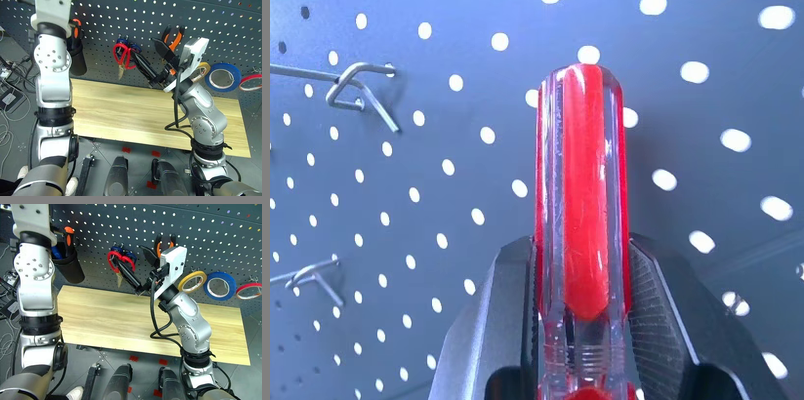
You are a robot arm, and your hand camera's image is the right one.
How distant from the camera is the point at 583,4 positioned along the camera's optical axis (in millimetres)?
126

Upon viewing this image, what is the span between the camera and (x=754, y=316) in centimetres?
11.7

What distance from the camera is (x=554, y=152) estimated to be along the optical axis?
3.55 inches

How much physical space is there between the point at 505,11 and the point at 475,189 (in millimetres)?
66

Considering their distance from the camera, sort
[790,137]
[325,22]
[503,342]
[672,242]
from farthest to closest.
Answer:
1. [325,22]
2. [672,242]
3. [790,137]
4. [503,342]

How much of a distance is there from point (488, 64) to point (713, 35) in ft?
0.25

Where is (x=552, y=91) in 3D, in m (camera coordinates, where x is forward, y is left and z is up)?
(0.093, -0.004, 0.026)

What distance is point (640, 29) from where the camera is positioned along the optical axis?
12.0cm

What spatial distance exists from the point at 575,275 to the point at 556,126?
35 millimetres

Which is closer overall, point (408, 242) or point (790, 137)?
point (790, 137)

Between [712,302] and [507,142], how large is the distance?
9.7 cm

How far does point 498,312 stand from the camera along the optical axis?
0.07 meters

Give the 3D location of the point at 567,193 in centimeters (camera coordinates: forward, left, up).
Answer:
(8.6, -0.7, 0.1)

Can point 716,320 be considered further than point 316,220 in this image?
No

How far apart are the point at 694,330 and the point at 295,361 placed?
26.4 centimetres

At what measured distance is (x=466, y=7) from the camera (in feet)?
0.47

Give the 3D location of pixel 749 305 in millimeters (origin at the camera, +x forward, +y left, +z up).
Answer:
(117, -67, -33)

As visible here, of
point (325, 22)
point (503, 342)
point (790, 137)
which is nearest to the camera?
point (503, 342)

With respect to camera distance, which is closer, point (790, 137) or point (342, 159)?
point (790, 137)

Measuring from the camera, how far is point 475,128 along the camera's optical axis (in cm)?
15.1

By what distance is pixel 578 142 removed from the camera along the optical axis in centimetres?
8.7

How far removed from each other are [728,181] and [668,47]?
0.04 metres

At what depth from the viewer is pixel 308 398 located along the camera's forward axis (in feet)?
0.79
